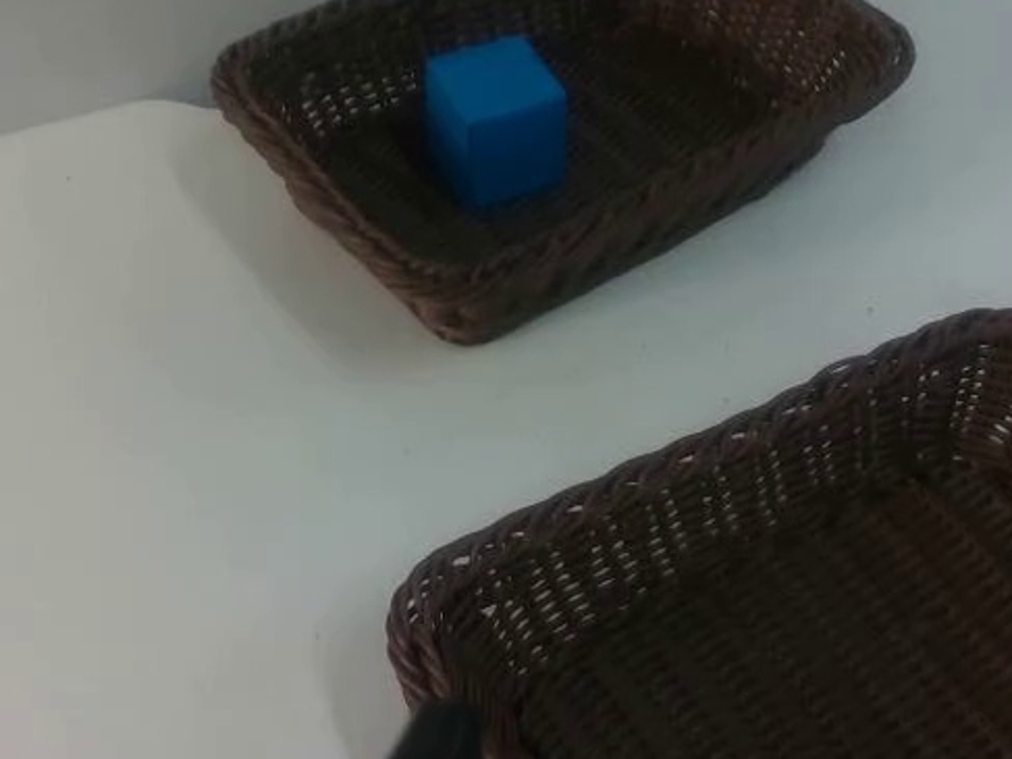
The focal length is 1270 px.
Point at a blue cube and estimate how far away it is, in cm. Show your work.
Location: (495, 107)
Edge pixels: (479, 47), (516, 196)
Span in pixels = √((516 - 479)² + (196 - 47)²) = 154 px
Actual span ≈ 6.9 cm
Distance from the camera = focal length × actual span / span in pixels = 1270 × 6.9 / 154 = 56.9 cm
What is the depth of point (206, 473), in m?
0.522
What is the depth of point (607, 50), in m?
0.680
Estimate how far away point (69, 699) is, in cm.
46.0
